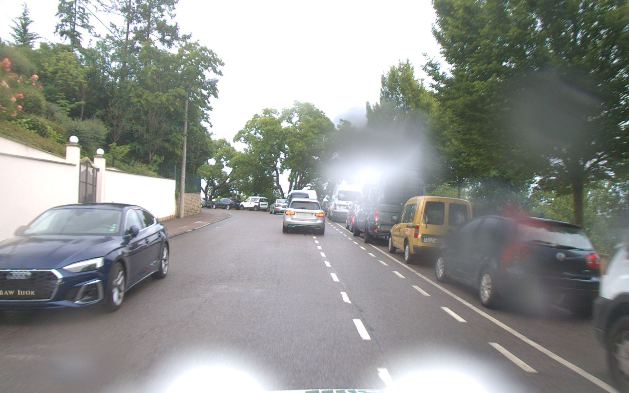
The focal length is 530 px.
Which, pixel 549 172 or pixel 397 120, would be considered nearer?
pixel 549 172

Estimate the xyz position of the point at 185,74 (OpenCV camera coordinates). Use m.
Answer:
(-8.36, -7.07, 33.11)

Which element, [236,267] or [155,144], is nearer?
[236,267]

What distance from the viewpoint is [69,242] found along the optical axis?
21.5 ft

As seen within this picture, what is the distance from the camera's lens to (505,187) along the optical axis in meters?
26.0

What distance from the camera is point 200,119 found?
111 feet

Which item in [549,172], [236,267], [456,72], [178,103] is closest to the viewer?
[549,172]

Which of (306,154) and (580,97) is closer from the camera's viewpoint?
(580,97)

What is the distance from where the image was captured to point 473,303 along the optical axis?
341 inches

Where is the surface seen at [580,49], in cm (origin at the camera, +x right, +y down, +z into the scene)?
(453, -239, 921)

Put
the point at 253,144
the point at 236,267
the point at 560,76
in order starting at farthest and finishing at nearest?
the point at 253,144
the point at 236,267
the point at 560,76

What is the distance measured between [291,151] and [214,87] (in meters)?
29.1

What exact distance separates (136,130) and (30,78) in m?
5.80

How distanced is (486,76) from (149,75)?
86.5 feet

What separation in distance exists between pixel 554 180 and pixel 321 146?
51.0 m

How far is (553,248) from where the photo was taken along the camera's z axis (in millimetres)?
7336

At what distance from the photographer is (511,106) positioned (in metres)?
9.67

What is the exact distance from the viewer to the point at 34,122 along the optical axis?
71.5 ft

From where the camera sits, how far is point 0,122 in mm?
17220

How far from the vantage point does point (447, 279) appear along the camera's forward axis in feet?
35.9

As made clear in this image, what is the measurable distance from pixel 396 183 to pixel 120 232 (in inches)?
491

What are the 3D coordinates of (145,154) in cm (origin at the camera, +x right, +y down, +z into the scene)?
(-1075, -228, 3262)

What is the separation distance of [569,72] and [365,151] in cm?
1775
